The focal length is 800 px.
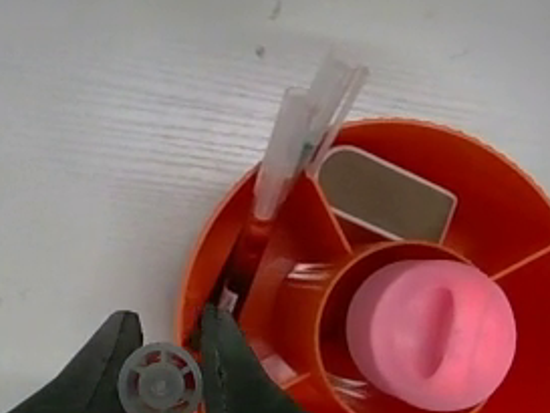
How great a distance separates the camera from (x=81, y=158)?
0.360 m

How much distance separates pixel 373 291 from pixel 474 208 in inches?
3.76

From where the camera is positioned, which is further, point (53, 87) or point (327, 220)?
point (53, 87)

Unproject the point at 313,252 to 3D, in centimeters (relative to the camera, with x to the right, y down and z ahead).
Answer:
(1.3, 1.6, 28.5)

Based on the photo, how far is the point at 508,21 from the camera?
0.396 meters

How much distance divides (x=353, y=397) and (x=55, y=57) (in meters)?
0.211

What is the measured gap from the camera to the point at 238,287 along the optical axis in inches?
11.20

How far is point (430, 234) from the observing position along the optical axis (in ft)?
1.027

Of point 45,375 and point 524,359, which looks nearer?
point 524,359

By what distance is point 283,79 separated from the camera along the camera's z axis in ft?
1.237

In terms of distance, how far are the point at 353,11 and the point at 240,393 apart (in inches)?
12.25

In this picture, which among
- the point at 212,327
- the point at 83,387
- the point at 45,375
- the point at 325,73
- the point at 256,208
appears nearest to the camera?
the point at 83,387

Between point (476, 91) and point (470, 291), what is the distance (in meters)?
0.193

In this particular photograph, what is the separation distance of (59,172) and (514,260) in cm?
19.8

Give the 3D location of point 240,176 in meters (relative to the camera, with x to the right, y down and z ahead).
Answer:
(-0.016, -0.014, 0.371)

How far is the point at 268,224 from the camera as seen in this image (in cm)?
27.7

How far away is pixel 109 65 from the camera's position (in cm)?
36.5

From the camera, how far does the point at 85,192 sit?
1.179 ft

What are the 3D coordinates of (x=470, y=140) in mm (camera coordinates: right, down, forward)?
(67, -23, 284)

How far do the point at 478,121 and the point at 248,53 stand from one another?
0.374ft

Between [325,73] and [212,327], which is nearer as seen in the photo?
[212,327]

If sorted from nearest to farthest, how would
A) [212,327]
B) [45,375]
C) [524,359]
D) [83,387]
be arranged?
[83,387] → [212,327] → [524,359] → [45,375]

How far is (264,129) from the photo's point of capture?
1.227 feet
